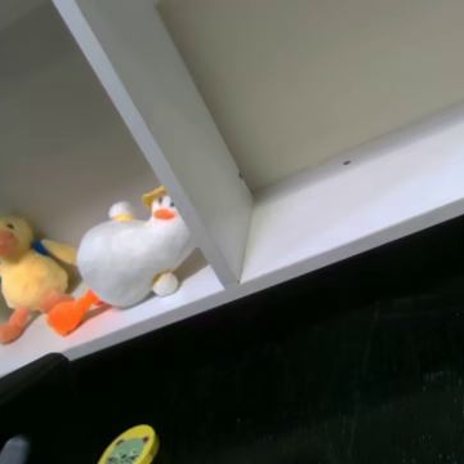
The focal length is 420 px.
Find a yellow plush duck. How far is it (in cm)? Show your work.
Position in the image: (29, 276)
Edges: (23, 330), (28, 223)
Apparent size = √((28 − 23)² + (330 − 223)²) = 107 px
True size ≈ 11.5 cm
Depth = focal length × true size ÷ apparent size = 420 × 11.5 ÷ 107 = 45.1 cm
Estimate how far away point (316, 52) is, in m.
0.434
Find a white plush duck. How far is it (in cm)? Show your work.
Position in the image: (132, 251)
Edges: (98, 224), (130, 306)
Apparent size = √((130 − 98)² + (306 − 224)²) = 88 px
True size ≈ 7.6 cm
Depth = focal length × true size ÷ apparent size = 420 × 7.6 ÷ 88 = 36.3 cm
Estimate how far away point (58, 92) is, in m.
0.417
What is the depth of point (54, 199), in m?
0.465
